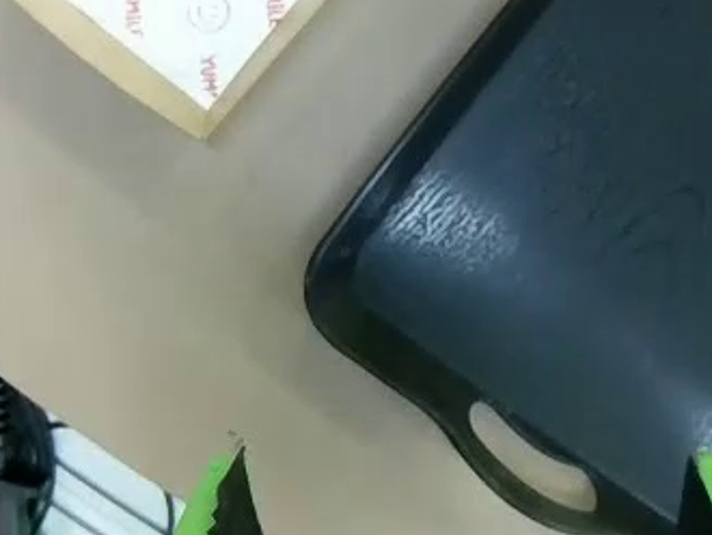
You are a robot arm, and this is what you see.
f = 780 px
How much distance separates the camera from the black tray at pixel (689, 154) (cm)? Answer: 35 centimetres or so.
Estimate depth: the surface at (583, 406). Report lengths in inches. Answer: It's 14 inches away.
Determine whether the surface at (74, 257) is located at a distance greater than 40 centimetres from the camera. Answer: no
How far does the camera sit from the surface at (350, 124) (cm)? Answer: 33 centimetres, roughly.
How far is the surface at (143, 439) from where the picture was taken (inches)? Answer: 14 inches.
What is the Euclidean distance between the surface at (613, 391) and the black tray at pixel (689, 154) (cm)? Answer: My estimate is 12 centimetres.
